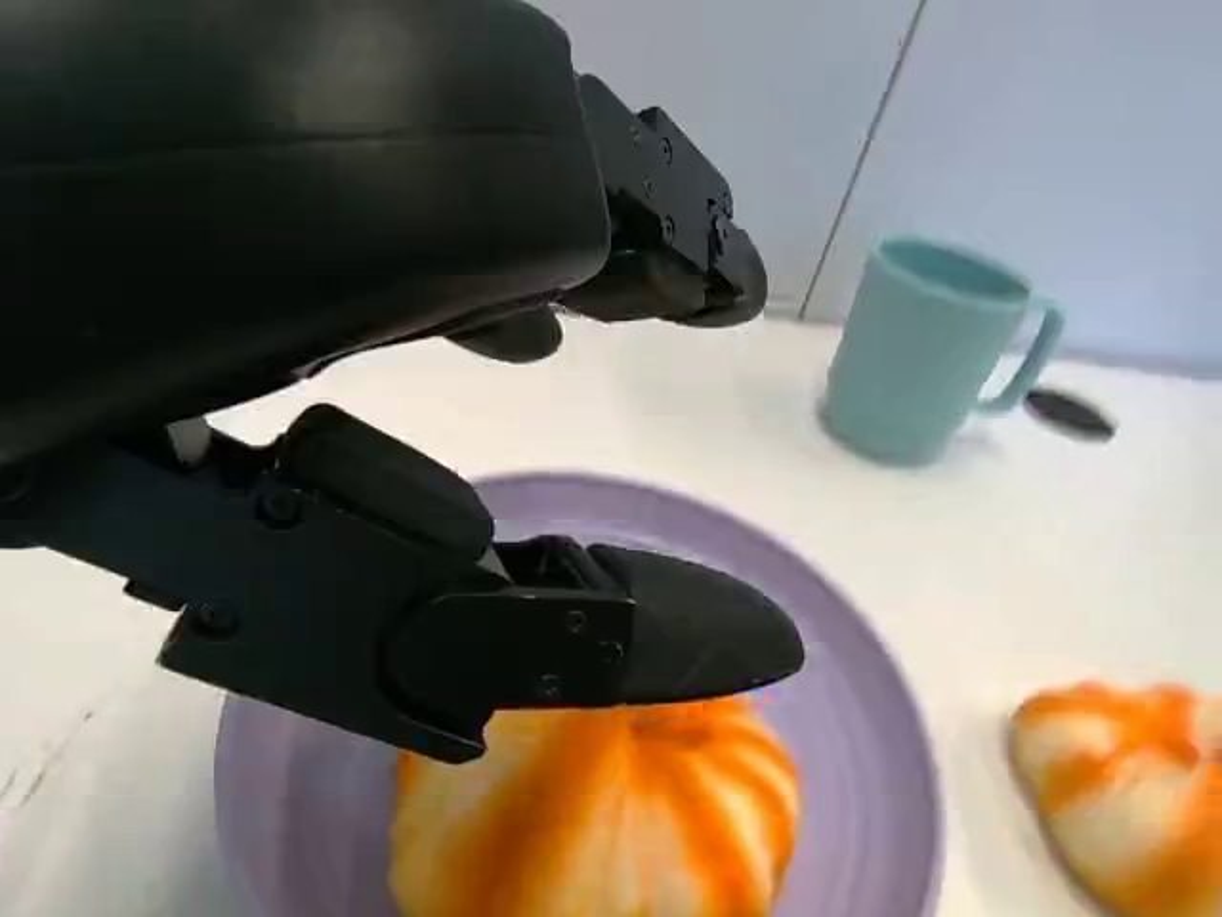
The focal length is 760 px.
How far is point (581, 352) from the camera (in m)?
0.42
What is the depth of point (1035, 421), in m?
0.46
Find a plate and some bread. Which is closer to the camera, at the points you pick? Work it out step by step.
Plate: pixel (873, 707), depth ~ 23.9 cm
Bread: pixel (611, 826), depth ~ 16.4 cm
Depths: 16.4 < 23.9
Answer: bread
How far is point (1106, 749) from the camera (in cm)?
22.5
